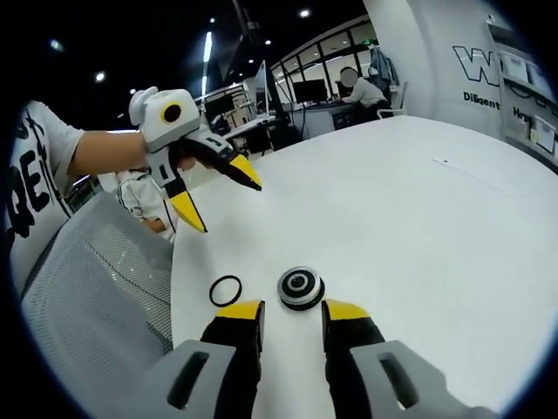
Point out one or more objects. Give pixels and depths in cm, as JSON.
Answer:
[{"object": "wheel", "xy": [301, 286], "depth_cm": 15.5}]

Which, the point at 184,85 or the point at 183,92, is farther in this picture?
the point at 184,85

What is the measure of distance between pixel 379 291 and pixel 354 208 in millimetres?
138

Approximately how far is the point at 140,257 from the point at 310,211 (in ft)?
0.965

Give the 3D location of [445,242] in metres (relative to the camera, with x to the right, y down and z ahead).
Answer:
(0.186, 0.034, 0.157)

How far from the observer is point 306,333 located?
0.440ft

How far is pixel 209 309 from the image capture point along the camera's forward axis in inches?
6.89

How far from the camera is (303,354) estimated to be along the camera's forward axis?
11.8 centimetres

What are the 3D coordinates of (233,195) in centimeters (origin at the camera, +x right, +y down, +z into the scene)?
(-12.5, -4.3, 41.2)

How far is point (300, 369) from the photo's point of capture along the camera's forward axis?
0.351 feet

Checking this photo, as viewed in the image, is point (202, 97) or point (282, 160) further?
point (202, 97)

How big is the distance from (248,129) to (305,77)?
13.972 feet

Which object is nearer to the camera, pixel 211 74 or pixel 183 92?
pixel 183 92

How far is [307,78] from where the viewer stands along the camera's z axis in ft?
11.716

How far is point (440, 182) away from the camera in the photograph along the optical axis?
0.814 ft

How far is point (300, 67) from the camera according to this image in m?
3.490

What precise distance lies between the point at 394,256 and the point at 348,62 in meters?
3.929

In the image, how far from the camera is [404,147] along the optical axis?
405 millimetres
